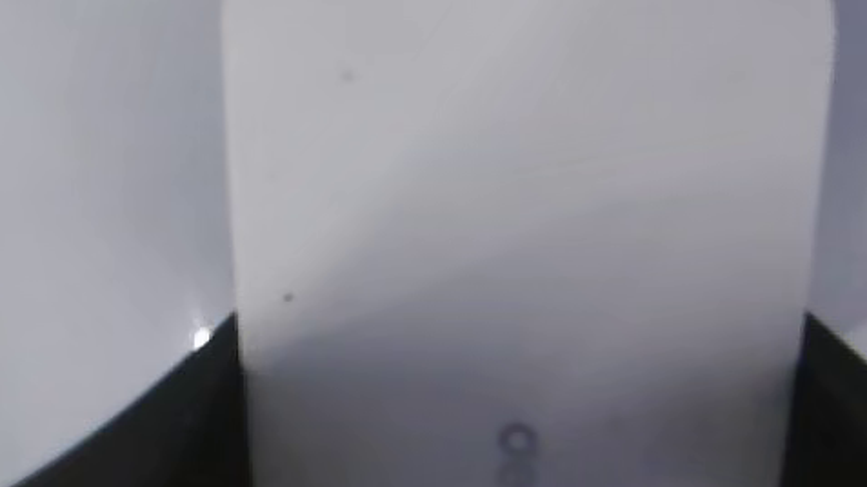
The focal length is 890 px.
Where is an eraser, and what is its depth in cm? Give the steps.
Location: (520, 166)
Endpoints: (235, 257), (811, 257)
Apparent size = 811 - 235 = 576 px
True size ~ 6.0 cm
Distance = focal length * true size / apparent size = 890 * 6.0 / 576 = 9.3 cm
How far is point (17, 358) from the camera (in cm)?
12.5
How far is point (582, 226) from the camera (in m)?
0.092
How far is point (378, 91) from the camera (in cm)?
8.9
